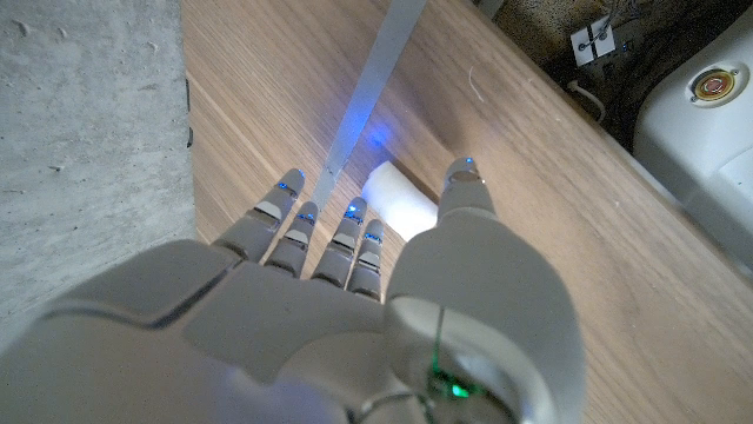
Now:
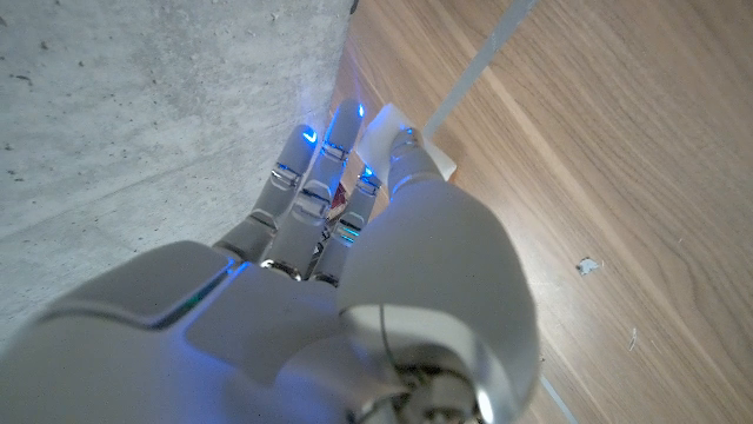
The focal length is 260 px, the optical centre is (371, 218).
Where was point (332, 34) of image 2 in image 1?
[172, 164]
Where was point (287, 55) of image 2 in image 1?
[102, 194]
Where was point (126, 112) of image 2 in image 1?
out of view
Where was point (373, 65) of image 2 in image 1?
[225, 193]
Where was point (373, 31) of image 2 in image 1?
[217, 164]
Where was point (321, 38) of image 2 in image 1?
[156, 170]
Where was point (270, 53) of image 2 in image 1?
[68, 198]
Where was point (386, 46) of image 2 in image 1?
[231, 181]
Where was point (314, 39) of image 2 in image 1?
[144, 172]
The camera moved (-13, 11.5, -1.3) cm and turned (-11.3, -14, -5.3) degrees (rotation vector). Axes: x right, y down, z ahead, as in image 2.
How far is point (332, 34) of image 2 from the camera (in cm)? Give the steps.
In image 1: (172, 164)
Lens distortion: small, but non-square pixels can throw off triangulation
Depth ~ 47.2 cm
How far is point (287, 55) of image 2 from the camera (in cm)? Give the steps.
In image 1: (102, 194)
Lens distortion: small, but non-square pixels can throw off triangulation
Depth ~ 44.6 cm
